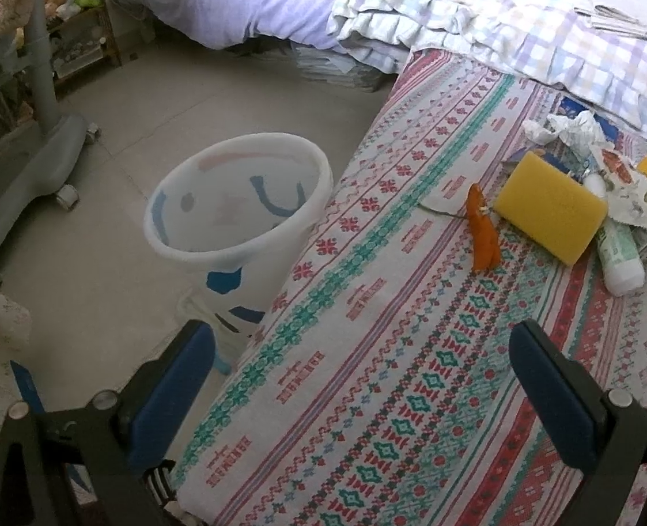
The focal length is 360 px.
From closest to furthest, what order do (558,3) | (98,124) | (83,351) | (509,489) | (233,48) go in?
(509,489) → (558,3) → (83,351) → (98,124) → (233,48)

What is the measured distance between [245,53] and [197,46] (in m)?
0.315

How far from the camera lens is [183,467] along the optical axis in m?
0.177

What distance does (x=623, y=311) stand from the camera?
0.216 metres

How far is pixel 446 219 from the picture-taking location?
276mm

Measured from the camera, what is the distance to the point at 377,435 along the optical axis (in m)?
0.188

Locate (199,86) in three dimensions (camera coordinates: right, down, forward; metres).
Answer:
(-0.428, -0.571, 1.024)

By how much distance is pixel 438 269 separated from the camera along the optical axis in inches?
9.89

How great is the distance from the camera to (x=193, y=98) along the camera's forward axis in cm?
97.8

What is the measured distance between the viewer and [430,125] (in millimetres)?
351

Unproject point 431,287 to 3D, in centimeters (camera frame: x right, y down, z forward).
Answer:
(7.6, 1.8, 24.3)

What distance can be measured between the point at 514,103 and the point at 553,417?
1.443 feet

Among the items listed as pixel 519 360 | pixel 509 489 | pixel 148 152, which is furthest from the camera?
pixel 148 152

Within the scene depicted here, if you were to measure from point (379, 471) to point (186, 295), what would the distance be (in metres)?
0.505

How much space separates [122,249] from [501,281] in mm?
695

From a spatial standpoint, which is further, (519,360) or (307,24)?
(307,24)

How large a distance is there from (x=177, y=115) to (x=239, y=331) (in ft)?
2.717

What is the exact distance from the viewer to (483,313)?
9.03 inches

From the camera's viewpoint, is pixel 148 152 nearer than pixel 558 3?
No

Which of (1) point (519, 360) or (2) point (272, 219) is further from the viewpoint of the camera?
(2) point (272, 219)

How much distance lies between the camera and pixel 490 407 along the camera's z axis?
19.2 cm

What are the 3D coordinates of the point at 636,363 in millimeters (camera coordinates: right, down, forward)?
(240, 89, 189)

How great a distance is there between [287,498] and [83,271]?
2.234 feet
